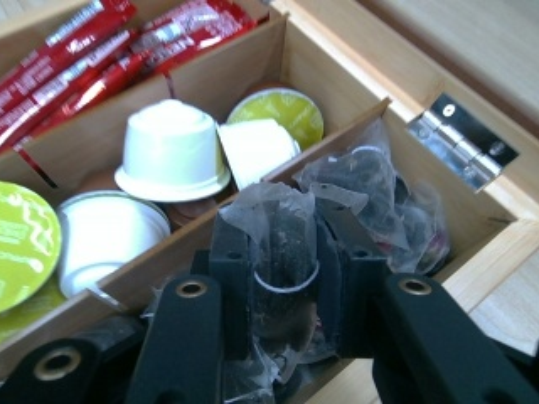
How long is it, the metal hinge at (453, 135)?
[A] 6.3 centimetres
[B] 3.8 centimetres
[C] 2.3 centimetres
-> [B]
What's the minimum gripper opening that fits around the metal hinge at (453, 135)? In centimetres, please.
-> 2.0 centimetres
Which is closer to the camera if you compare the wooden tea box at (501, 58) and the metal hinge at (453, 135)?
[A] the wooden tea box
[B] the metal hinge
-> [B]
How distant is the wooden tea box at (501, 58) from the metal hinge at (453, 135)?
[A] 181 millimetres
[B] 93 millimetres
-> [A]
